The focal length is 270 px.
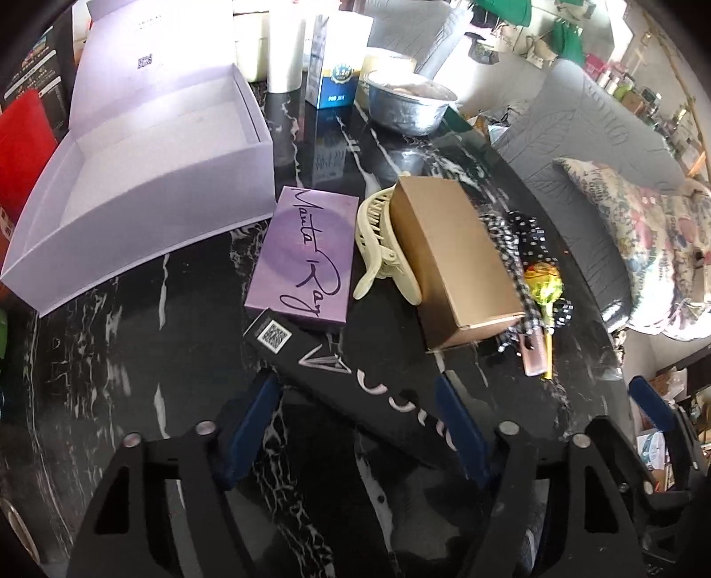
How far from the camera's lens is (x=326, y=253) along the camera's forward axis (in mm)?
145

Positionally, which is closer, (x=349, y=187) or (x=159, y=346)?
(x=159, y=346)

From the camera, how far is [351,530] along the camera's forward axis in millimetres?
99

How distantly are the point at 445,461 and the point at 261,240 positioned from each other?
159 mm

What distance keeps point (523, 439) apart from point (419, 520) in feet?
0.28

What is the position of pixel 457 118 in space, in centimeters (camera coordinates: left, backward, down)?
(-14.9, -31.0, -26.5)

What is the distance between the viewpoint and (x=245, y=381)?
0.12 m

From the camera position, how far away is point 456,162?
242 millimetres

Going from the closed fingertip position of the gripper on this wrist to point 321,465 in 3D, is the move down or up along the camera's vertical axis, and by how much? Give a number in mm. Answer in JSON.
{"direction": "down", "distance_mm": 44}

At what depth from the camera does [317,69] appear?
21.1cm

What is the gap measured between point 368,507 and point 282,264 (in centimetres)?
13.2

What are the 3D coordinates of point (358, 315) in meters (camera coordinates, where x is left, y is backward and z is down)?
(-0.003, -0.151, 0.008)

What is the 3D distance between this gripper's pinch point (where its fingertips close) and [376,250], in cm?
6.4

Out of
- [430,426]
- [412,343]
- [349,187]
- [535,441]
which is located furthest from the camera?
[349,187]

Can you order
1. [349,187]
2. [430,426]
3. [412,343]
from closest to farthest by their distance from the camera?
1. [430,426]
2. [412,343]
3. [349,187]

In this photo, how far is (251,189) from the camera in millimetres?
144

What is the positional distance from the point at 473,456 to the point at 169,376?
0.472ft

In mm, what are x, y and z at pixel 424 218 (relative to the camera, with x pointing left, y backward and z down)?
(-38, -140, -44)

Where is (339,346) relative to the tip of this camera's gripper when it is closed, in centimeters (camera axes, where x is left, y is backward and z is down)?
(0.8, -1.1, -1.1)

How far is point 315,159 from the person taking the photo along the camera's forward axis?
0.21m

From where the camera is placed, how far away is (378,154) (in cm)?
22.3

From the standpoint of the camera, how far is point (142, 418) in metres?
0.10

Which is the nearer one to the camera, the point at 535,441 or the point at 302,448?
the point at 535,441

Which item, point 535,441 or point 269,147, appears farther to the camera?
point 269,147

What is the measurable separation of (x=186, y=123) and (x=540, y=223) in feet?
1.30

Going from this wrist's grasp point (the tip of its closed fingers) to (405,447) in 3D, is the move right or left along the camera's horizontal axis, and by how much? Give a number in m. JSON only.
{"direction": "right", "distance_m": 0.022}

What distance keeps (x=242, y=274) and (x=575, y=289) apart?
0.922 ft
